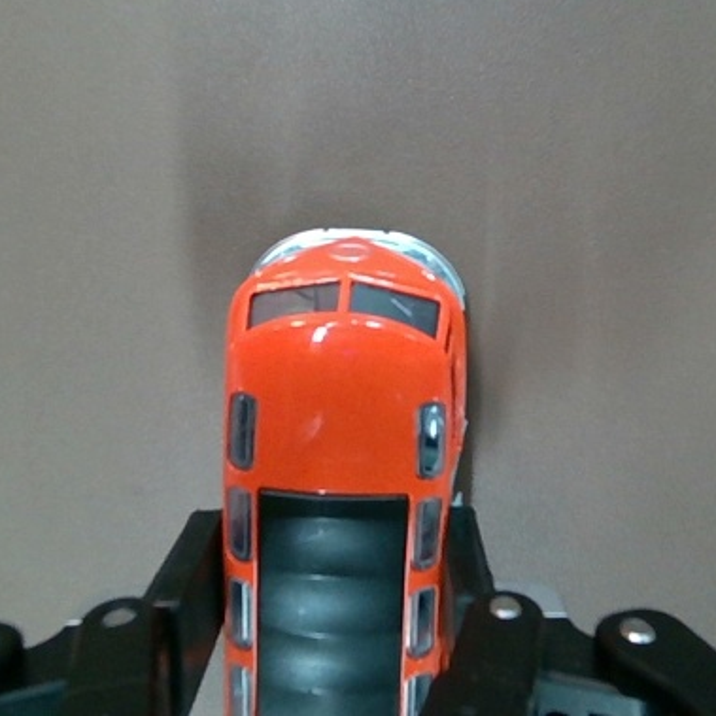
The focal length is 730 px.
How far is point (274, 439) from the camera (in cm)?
13.4
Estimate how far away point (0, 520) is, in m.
0.19
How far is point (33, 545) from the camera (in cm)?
19.2
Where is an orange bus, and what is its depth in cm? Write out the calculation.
Pixel: (346, 323)
Edge pixels: (225, 472), (456, 472)
Apparent size = 456 - 225 = 231 px
Actual size ≈ 4.3 cm
Distance from the camera = focal length * actual size / apparent size = 730 * 4.3 / 231 = 13.6 cm
